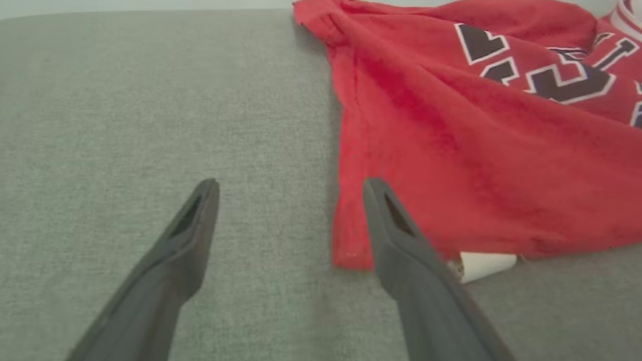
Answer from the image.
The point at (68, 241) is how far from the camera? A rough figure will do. The point at (68, 241) has a depth from the camera of 6 in.
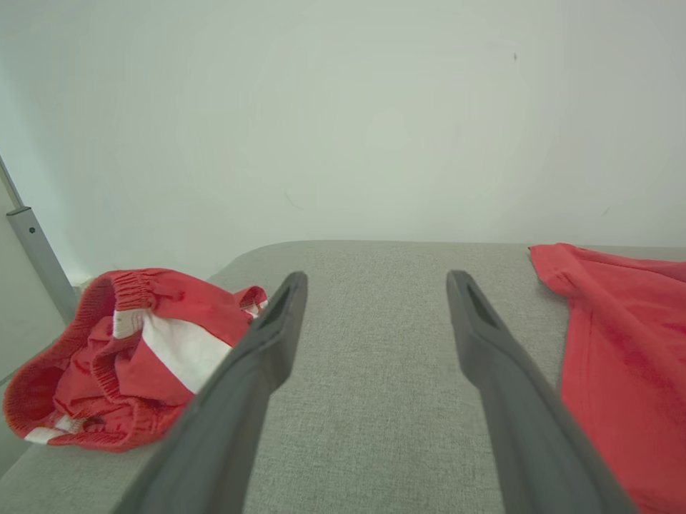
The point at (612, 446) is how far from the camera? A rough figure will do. The point at (612, 446) has a depth from the camera of 8 in.
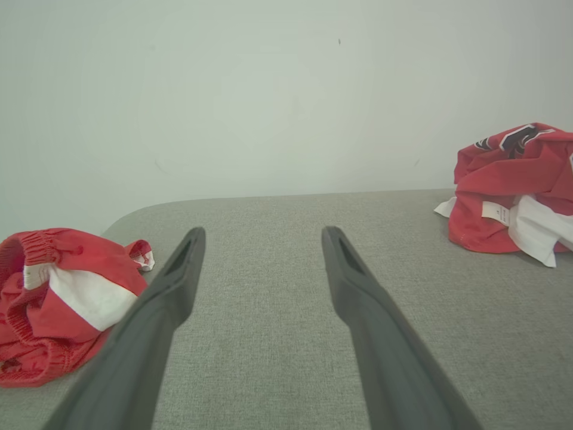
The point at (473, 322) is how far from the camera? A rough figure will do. The point at (473, 322) has a depth from the camera of 10 in.
